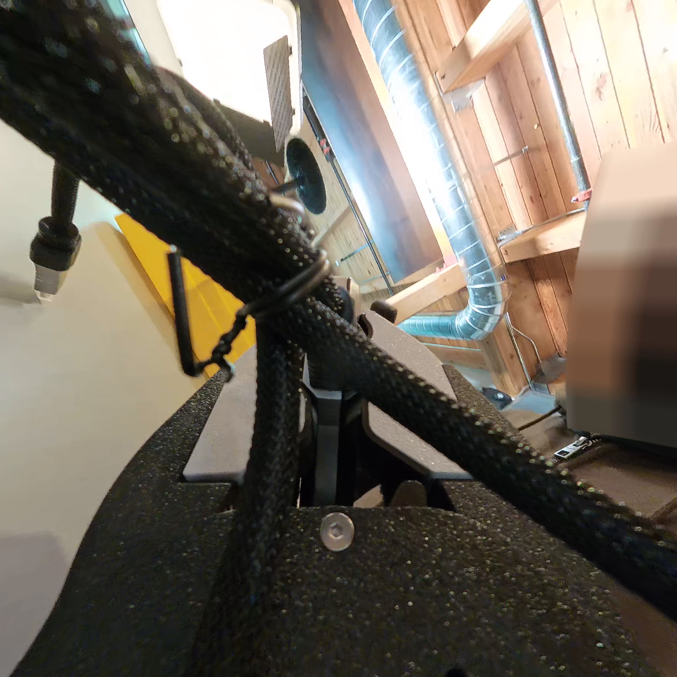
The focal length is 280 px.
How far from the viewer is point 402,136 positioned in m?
2.162

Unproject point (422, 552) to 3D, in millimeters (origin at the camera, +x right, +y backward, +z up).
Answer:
(14, -47, -35)

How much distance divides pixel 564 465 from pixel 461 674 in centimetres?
25.4

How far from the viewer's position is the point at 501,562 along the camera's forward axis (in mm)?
46

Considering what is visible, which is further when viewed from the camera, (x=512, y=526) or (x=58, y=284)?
(x=58, y=284)

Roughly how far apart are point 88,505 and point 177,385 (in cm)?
18.1

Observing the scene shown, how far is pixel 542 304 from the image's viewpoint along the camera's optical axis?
245.9cm

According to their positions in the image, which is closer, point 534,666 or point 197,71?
point 534,666

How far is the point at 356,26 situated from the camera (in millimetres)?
2035

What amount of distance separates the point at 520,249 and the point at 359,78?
69.52 inches

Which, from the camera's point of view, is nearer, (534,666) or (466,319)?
(534,666)

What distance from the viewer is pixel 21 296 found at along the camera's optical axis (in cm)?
15.0

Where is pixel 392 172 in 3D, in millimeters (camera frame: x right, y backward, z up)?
(436, -2274, 1331)

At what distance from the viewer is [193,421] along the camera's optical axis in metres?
0.075

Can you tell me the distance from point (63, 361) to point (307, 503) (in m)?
0.155

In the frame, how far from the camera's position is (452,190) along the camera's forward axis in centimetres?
175.2

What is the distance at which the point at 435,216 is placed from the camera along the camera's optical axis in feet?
7.527
